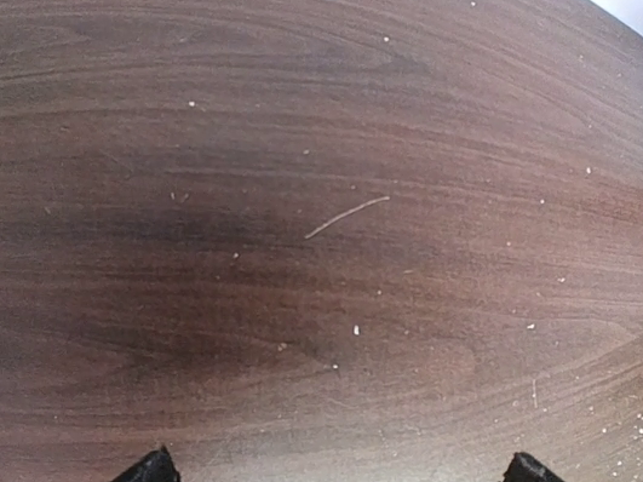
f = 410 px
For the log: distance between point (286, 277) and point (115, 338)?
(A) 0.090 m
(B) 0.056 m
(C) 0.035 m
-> (A) 0.090 m
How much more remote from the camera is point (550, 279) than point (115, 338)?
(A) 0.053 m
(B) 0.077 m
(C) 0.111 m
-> (B) 0.077 m
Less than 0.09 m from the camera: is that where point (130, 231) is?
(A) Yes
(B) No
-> (B) No
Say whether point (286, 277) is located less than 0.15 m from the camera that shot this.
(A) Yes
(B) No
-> (B) No
